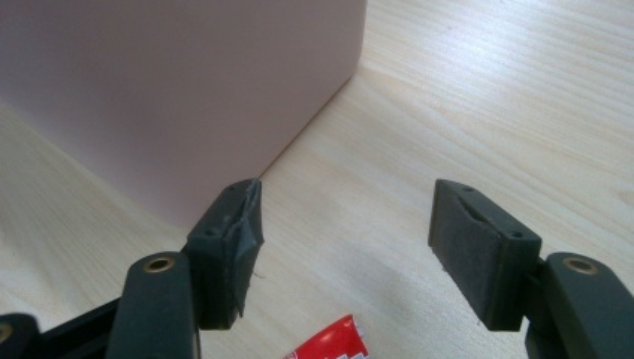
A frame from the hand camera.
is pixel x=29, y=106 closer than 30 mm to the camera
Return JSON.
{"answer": false}
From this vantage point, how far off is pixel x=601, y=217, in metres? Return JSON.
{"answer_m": 0.150}
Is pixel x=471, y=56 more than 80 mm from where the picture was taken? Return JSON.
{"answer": true}
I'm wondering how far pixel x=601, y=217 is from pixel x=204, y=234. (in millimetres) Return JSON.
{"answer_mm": 177}
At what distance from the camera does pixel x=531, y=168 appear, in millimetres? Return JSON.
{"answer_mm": 164}
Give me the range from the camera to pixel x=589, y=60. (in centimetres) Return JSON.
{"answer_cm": 19.8}
